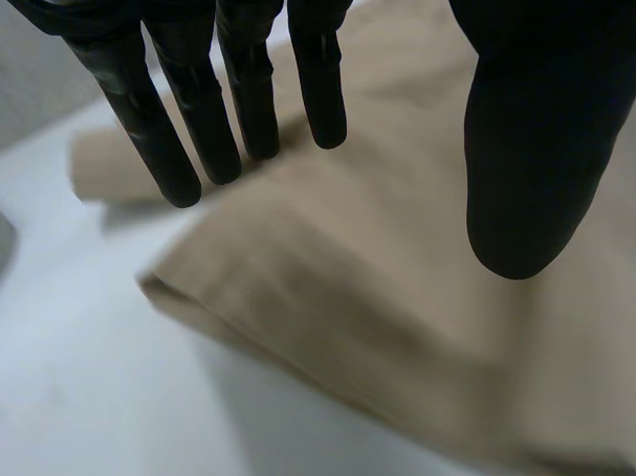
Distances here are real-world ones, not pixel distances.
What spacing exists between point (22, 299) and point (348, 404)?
264 millimetres

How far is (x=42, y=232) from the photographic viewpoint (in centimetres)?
37.8

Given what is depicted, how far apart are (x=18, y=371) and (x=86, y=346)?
4.6cm

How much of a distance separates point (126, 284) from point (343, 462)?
0.640ft

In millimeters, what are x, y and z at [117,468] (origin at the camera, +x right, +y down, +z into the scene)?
(-96, 110, 193)

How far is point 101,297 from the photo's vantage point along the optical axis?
0.930ft

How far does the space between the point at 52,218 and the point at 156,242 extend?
0.15 metres

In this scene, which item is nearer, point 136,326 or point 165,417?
point 165,417

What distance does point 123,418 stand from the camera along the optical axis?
21.0cm

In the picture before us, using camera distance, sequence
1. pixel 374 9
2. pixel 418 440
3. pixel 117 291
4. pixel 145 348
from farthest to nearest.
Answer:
pixel 374 9 → pixel 117 291 → pixel 145 348 → pixel 418 440

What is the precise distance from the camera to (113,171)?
1.139 feet

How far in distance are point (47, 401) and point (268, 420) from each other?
0.440 feet

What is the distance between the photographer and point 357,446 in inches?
7.13

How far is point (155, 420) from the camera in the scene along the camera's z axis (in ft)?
0.68

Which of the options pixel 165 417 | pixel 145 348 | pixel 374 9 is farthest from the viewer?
pixel 374 9

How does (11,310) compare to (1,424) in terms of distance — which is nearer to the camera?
(1,424)

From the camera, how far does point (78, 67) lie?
65.6cm

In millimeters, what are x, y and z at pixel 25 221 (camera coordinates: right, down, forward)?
(-292, -17, 407)

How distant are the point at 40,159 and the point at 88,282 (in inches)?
13.50

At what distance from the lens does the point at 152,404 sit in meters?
0.21

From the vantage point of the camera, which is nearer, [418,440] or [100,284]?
[418,440]

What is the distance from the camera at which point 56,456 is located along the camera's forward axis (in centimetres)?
20.4

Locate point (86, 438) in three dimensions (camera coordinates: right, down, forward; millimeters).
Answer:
(-119, 103, 207)
